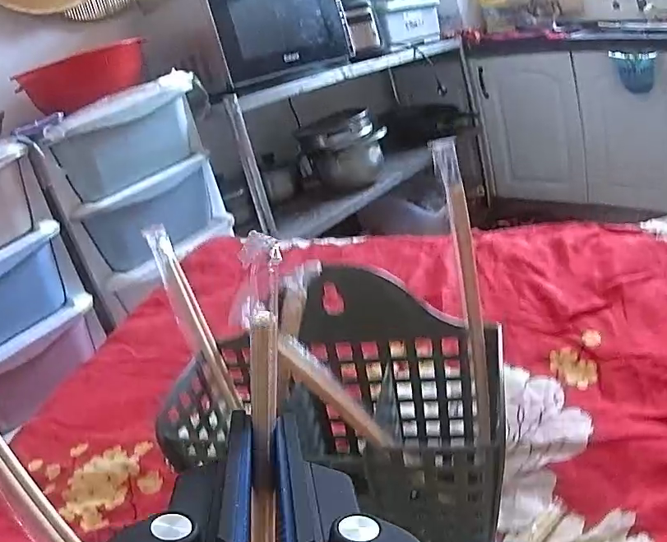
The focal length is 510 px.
### From where the camera is, is the spot at pixel (x=106, y=86) the more distant one compared to the spot at pixel (x=562, y=25)? Format: JSON
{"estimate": false}

### What depth would a depth sensor at the camera report for the spot at pixel (x=157, y=461) (inches)? Format: JSON
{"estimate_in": 14.5}

### What depth does the camera see the spot at pixel (x=634, y=387) at (inches)? Format: JSON
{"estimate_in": 12.6}

### depth of the spot at pixel (x=458, y=352)
Give it in inches. Format: JSON
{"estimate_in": 10.3}

### Estimate depth: the spot at pixel (x=419, y=224). Give it in inches. Format: JSON
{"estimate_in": 62.0}

### Guess how far the spot at pixel (x=576, y=78) is from the lens. Give it in inches. Format: JSON
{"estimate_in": 61.4}

